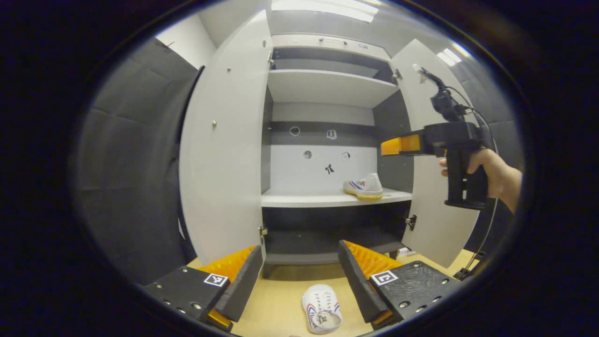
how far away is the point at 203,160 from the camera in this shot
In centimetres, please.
15.4 centimetres.
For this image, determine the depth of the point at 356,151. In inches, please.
25.3 inches.
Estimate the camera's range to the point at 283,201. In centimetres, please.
38.9 centimetres.
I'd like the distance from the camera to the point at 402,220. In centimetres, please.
40.6 centimetres.
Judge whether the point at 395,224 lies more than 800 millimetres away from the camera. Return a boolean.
False
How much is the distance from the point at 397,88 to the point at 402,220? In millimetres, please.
567 millimetres.
